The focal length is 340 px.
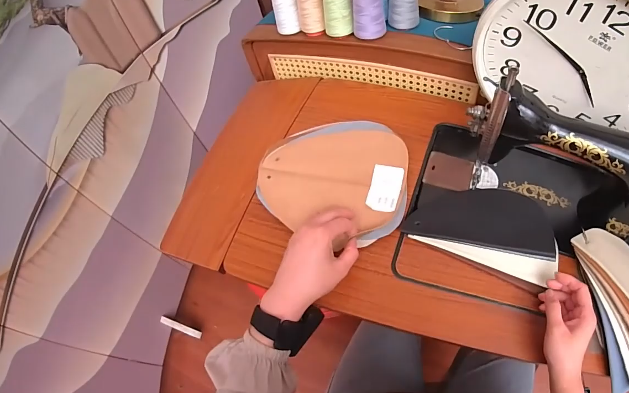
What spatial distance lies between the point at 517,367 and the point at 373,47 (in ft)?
2.132

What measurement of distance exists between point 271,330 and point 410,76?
0.483 metres

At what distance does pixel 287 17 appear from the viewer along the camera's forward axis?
575 millimetres

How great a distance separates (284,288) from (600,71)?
0.513 metres

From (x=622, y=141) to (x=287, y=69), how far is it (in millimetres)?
623

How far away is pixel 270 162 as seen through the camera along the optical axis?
1.737ft

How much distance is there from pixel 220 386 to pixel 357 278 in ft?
0.746

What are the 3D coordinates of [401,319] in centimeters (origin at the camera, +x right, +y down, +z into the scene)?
(10.8, 15.6, 40.0)

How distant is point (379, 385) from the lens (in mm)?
544

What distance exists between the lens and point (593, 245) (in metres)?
0.334

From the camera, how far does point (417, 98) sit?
1.898ft

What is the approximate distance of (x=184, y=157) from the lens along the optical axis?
111.4cm

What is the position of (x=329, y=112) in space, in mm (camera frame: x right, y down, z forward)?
(22, -149, 600)

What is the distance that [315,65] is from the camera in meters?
0.659

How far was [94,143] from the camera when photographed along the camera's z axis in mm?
757

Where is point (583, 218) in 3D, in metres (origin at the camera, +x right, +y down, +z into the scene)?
(0.400, 0.019, 0.396)

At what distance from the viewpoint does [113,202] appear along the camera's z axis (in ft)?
2.882

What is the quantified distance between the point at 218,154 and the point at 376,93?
31.5cm
